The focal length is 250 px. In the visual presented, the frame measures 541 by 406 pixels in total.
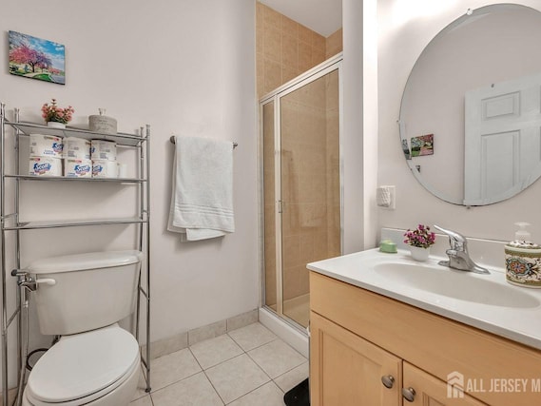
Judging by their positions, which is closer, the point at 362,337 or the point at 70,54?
the point at 362,337

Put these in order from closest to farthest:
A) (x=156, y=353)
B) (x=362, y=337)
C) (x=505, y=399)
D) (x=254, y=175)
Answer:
(x=505, y=399) → (x=362, y=337) → (x=156, y=353) → (x=254, y=175)

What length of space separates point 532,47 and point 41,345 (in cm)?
245

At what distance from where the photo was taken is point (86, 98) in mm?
1340

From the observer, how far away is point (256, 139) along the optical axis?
202 centimetres

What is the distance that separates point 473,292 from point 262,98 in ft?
5.76

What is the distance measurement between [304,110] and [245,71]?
0.59 meters

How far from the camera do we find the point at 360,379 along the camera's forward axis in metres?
0.81

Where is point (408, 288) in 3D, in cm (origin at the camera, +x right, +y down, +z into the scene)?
(41, 25, 76)

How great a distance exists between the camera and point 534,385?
0.51 m

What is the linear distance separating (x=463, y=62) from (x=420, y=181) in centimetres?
50

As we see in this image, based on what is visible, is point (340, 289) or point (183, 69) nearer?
point (340, 289)

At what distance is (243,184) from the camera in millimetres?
1950

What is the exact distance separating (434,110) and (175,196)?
144 cm

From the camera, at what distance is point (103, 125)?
1216mm

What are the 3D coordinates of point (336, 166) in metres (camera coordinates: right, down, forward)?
(0.40, -0.22, 1.58)

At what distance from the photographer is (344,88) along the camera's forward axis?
1.39m

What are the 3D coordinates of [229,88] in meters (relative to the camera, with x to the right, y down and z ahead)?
(-0.31, -0.85, 1.87)

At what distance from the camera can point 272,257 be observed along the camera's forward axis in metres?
2.01

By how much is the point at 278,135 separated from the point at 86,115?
47.9 inches

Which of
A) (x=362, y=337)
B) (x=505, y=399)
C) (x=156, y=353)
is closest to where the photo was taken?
(x=505, y=399)

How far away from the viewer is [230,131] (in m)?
1.87

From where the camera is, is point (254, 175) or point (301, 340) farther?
point (254, 175)
